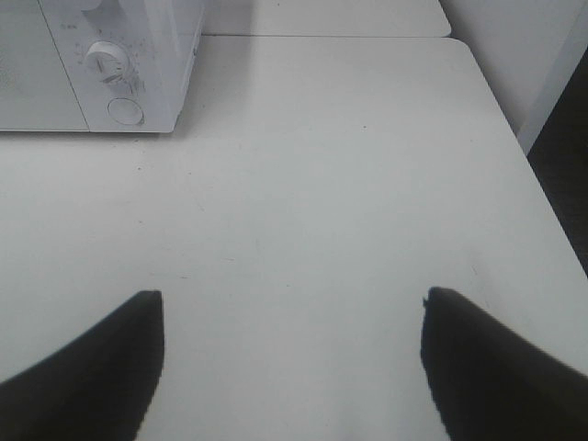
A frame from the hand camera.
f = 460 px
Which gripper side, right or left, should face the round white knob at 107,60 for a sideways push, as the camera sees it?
left
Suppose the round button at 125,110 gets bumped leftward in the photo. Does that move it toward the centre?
no
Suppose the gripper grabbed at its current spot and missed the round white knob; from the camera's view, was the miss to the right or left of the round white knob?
right
